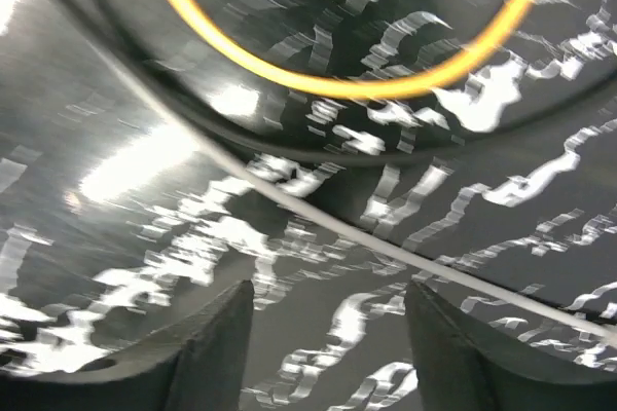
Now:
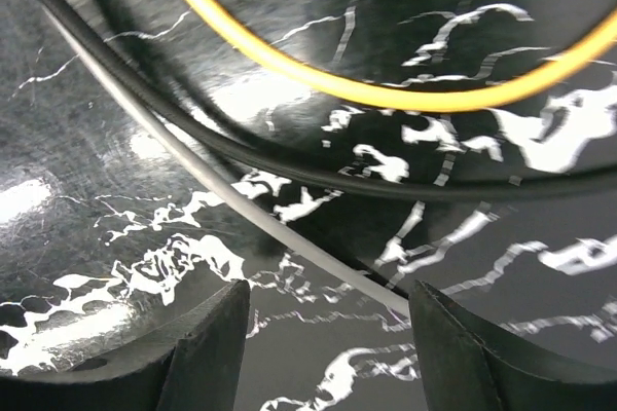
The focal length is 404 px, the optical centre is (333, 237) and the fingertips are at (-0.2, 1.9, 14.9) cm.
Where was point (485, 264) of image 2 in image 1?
[444, 207]
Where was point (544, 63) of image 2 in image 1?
[460, 51]
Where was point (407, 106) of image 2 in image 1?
[368, 92]
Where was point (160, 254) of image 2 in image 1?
[185, 238]
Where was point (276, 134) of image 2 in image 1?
[271, 125]
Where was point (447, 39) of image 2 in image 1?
[389, 40]
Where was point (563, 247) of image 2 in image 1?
[498, 185]
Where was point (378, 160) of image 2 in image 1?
[352, 136]
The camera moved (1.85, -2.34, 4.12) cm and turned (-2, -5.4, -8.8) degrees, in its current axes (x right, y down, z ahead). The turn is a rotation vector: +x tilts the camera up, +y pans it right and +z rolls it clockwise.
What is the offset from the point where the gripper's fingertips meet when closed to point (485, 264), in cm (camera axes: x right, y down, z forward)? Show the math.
In image 1: (444, 207)
Lens distortion: small
Corrected for the turn = (444, 207) rotated by (2, 5.4, 8.8) degrees = (491, 213)
Parallax in y = 213 - 264 = -51 px
Pixels from centre = 213 - 237 = -24 px
Depth = (focal length × move down - pixels from centre × move ahead) / parallax = (404 × (-2.34) - (-24) × 4.12) / (-51) = (-945.36 - (-98.88)) / (-51) = -846.48 / (-51) = 16.6 cm
Right of the camera = (x - centre x) × depth / focal length = (485 - 333) × 16.6 / 404 = 6.2 cm
Down from the camera = (y - centre y) × depth / focal length = (264 - 237) × 16.6 / 404 = 1.1 cm
Offset = (right, down, depth) - fingertips = (6.2, 1.1, 16.6) - (-0.2, 1.9, 14.9) = (6.4, -0.8, 1.7) cm
Is that point where the fingertips would close? no
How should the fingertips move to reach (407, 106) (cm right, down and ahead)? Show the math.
In image 1: (368, 92)
Lens distortion: small
Corrected for the turn = (368, 92) rotated by (2, 5.4, 8.8) degrees = (431, 84)
Parallax in x = 431 - 407 = 24 px
Pixels from centre = 431 - 333 = 98 px
Depth = (focal length × move right - pixels from centre × move ahead) / parallax = (404 × 1.85 - 98 × 4.12) / 24 = (747.4 - 403.76) / 24 = 343.64 / 24 = 14.3 cm
Right of the camera = (x - centre x) × depth / focal length = (407 - 333) × 14.3 / 404 = 2.6 cm
Down from the camera = (y - centre y) × depth / focal length = (106 - 237) × 14.3 / 404 = -4.6 cm
Offset = (right, down, depth) - fingertips = (2.6, -4.6, 14.3) - (-0.2, 1.9, 14.9) = (2.8, -6.5, -0.6) cm
Is that point where the fingertips would close? no
